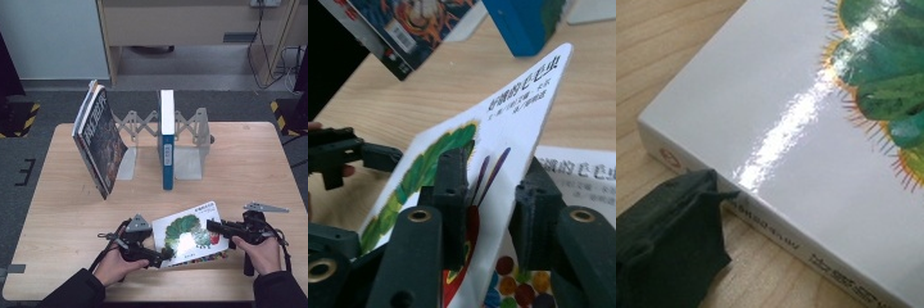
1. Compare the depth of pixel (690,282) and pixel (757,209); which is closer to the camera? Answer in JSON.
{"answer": "pixel (690,282)"}
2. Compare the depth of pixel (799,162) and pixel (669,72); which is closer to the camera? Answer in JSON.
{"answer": "pixel (799,162)"}
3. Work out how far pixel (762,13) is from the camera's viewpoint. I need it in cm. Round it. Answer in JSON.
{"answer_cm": 10}
